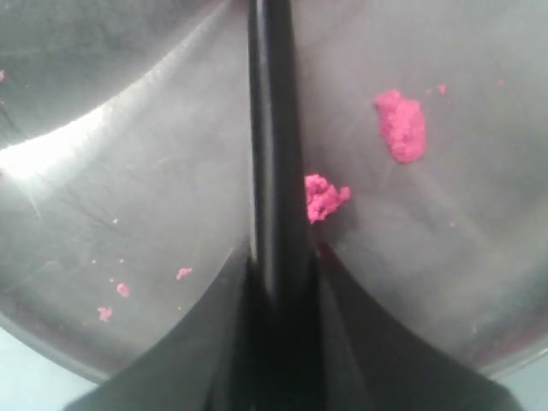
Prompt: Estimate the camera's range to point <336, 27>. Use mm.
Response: 126

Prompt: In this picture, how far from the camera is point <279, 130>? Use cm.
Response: 11.0

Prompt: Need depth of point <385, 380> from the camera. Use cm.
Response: 6.2

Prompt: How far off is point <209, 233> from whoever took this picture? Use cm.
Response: 13.1

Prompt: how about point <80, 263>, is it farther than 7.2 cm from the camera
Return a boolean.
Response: True

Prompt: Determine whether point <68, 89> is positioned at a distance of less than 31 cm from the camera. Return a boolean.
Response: True

